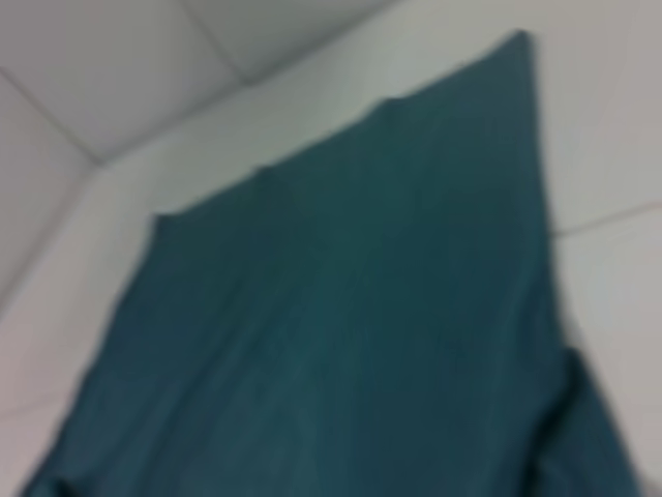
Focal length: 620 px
(1) Is point x=94, y=154 at a shallower depth than point x=396, y=166?
Solution: No.
(2) What's the camera-distance offset of the table at x=123, y=123 beyond point x=143, y=406? Report lengths in inches.
Solution: Looks like 24.1 inches.
(3) Point x=223, y=412 is how far from the camera? Report lengths in inches.
Solution: About 20.6 inches from the camera.
(4) Which is at a greater distance from the camera, point x=325, y=111 or point x=554, y=172?
Solution: Point x=325, y=111 is the farther one.
